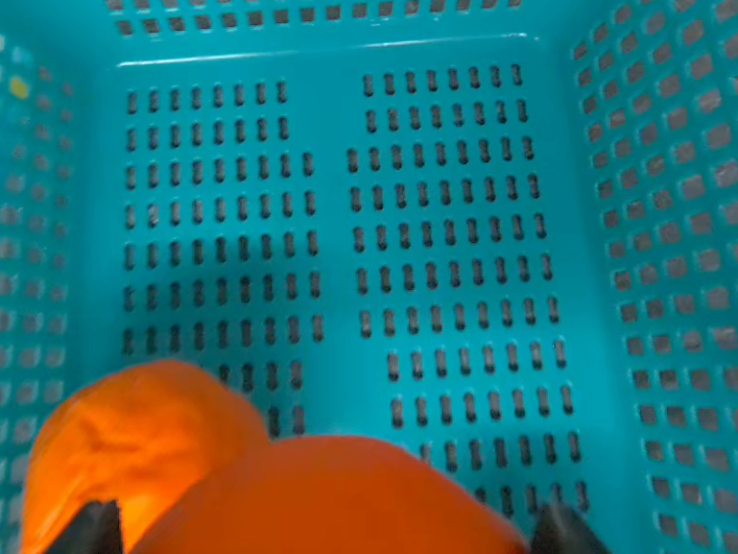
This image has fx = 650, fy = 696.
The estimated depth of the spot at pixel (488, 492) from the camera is 0.25m.
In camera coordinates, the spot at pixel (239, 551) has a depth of 0.09m.
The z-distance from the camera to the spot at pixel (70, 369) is 0.24m.
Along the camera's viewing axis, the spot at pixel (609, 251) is 0.24m out.
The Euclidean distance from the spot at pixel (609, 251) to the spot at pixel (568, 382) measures 0.05m.
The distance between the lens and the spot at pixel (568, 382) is 0.25m.
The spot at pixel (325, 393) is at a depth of 0.25m.
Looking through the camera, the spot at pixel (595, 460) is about 0.25m away.
